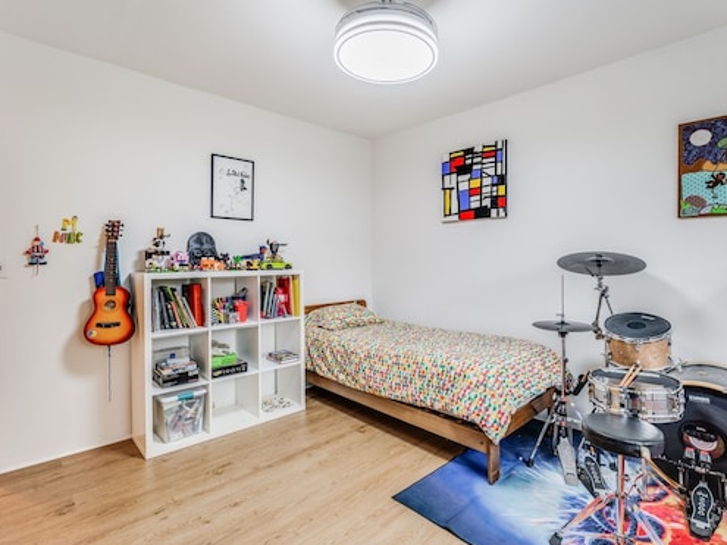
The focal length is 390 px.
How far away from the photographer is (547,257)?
299 centimetres

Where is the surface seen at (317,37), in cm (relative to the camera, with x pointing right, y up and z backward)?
(-26, 139, -231)

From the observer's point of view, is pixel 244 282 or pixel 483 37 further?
pixel 244 282

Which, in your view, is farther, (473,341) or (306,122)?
(306,122)

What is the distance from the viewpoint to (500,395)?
85.8 inches

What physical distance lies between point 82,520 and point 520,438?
259cm

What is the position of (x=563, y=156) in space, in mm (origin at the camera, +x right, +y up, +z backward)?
(1502, 872, -2876)

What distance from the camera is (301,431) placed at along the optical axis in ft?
9.56

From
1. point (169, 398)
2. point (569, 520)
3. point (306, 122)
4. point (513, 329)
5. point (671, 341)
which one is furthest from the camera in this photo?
point (306, 122)

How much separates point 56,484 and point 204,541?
111 centimetres

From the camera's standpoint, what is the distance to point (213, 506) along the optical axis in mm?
2070

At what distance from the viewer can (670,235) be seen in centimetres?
239

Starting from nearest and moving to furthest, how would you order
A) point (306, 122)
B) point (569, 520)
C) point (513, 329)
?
point (569, 520), point (513, 329), point (306, 122)

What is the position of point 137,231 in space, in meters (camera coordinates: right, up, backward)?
(-1.59, 0.29, -2.83)

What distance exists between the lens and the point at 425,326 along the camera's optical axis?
3.76m

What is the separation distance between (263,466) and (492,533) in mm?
1358

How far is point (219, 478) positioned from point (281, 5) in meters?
2.61

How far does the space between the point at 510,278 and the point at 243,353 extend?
89.9 inches

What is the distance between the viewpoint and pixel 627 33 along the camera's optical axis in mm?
2232

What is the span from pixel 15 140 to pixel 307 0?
1924 mm

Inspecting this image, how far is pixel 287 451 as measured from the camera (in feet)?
8.58

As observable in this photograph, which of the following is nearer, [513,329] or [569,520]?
[569,520]

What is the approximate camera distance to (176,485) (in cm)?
226
